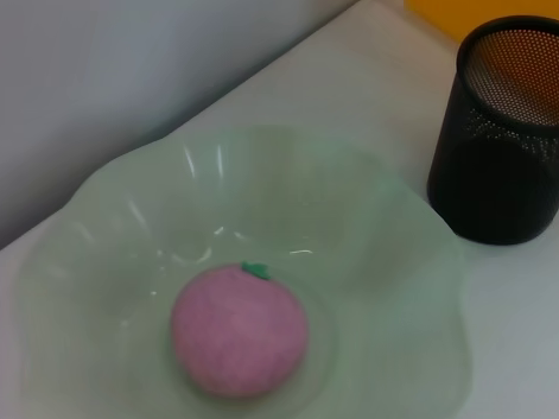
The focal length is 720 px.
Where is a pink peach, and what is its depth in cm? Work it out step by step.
Pixel: (239, 330)
Edges: (189, 282), (284, 380)
Size in the image = √((284 - 189)² + (380 - 282)²) = 136 px
Physical size ≈ 6.6 cm
Depth = focal length · physical size / size in the image = 720 · 6.6 / 136 = 34.9 cm
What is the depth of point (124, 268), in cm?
39.3
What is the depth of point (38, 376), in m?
0.339
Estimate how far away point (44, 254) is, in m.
0.365
